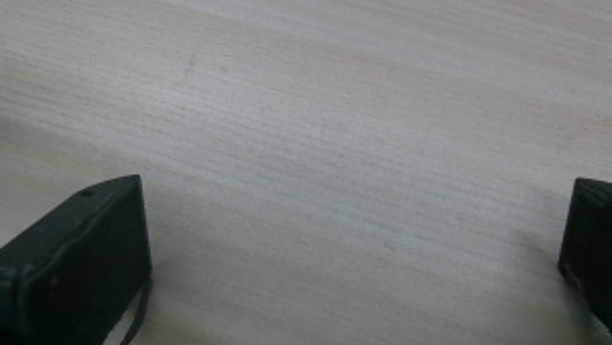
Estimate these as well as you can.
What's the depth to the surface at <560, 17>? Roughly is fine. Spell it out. thirteen centimetres
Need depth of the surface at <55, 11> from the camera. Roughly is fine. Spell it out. fourteen centimetres
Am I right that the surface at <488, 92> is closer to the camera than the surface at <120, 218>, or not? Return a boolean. false
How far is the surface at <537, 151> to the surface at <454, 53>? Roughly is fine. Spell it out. four centimetres
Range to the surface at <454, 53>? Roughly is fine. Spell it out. thirteen centimetres
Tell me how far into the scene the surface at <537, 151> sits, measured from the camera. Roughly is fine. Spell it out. eleven centimetres
